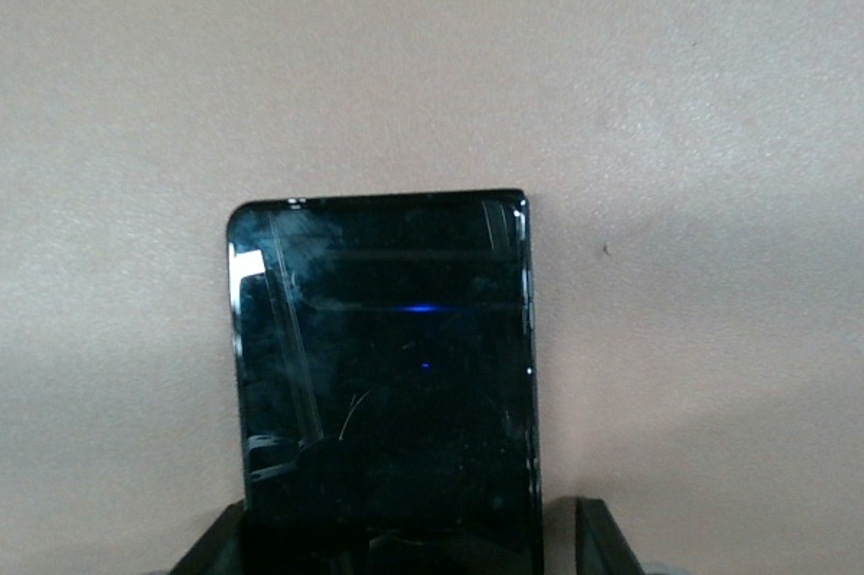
Q1. What is the distance that the fingertips are from the phone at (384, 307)? [centimeters] Just the number.
A1. 7.1

